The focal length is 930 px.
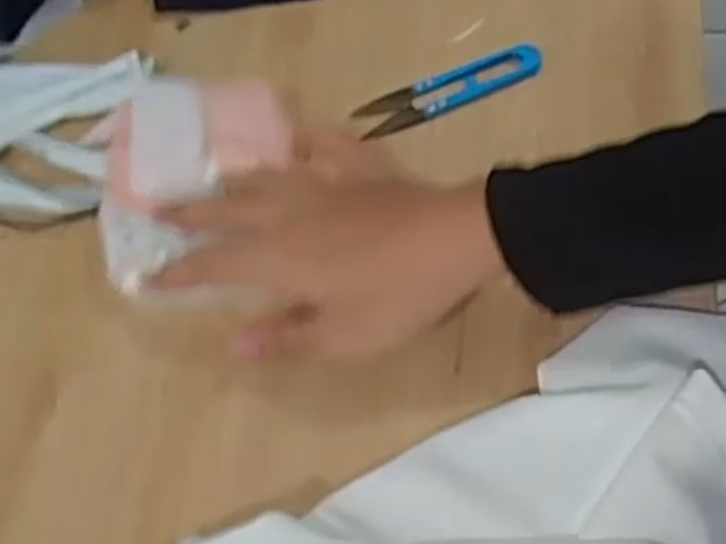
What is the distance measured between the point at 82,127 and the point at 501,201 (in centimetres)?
31.3

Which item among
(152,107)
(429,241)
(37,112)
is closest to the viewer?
(429,241)

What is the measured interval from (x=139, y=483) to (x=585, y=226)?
0.263m

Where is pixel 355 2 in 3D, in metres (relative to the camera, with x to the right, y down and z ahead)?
(-0.003, -0.178, 0.626)

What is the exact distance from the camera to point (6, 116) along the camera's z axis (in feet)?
2.029

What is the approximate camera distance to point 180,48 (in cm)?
63.4

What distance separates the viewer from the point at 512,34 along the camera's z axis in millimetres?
594

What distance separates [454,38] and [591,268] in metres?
0.239

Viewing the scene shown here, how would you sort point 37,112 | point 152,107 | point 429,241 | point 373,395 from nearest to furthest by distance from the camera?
point 429,241
point 373,395
point 152,107
point 37,112

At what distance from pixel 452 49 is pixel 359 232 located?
0.206 metres

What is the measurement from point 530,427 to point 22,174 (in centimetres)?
35.5

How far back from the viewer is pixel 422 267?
1.394 feet

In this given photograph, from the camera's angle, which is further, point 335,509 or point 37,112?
point 37,112

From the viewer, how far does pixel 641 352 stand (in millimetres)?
453

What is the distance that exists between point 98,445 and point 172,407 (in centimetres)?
4.2

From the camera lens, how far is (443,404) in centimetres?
48.3

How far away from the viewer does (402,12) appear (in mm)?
611

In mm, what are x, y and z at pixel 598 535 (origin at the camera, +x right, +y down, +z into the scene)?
(101, 112, 388)

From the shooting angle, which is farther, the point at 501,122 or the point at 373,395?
the point at 501,122

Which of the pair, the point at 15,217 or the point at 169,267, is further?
the point at 15,217

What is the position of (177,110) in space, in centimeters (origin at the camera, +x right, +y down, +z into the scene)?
(-10.3, -9.1, 54.4)

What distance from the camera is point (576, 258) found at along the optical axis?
0.410 meters

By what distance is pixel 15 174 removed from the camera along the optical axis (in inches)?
23.60
